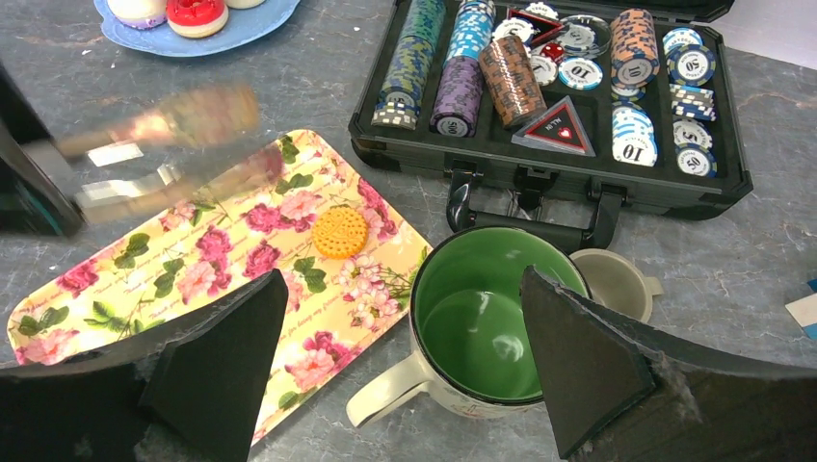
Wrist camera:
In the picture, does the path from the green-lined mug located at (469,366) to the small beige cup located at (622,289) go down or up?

up

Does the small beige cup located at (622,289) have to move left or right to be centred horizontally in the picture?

left

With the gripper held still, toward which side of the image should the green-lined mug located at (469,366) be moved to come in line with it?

left

